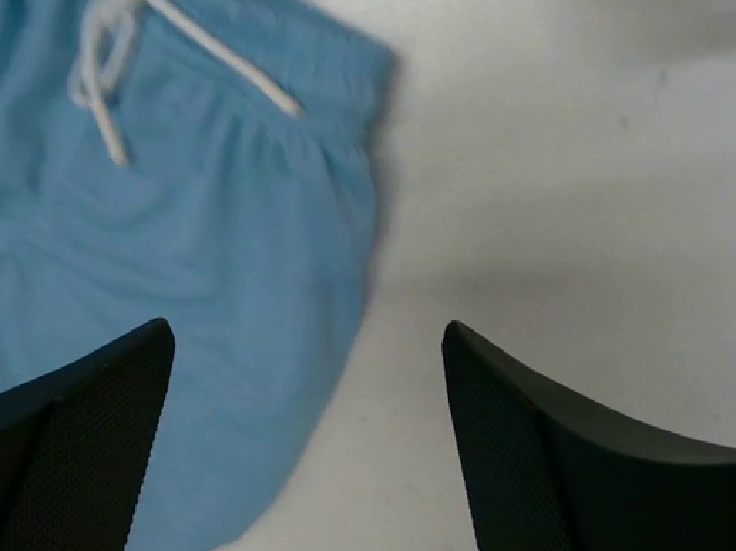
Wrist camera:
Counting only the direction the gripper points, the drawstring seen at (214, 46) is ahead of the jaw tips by 17.8 cm.
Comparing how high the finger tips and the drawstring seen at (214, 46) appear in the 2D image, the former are lower.
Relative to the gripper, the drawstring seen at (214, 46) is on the left.
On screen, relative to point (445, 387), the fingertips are higher.
